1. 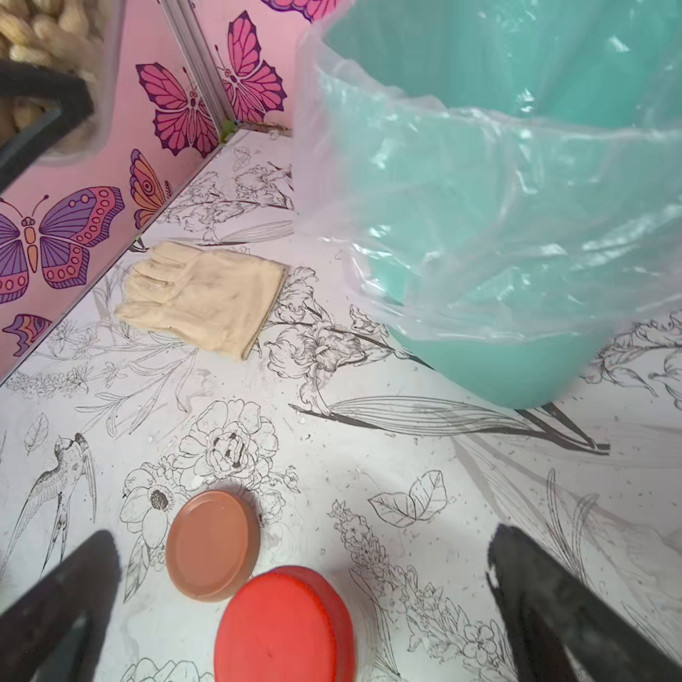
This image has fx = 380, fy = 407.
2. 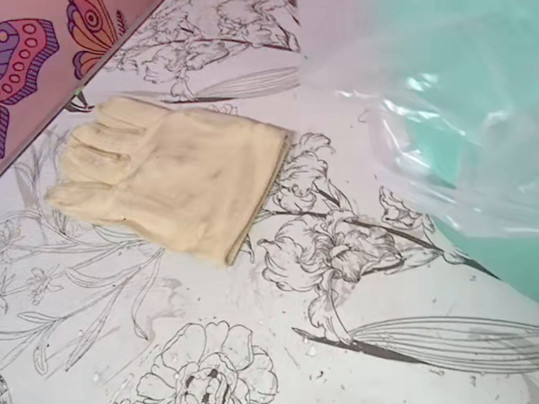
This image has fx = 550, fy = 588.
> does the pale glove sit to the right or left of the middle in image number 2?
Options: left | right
left
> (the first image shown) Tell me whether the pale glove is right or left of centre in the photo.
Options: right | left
left
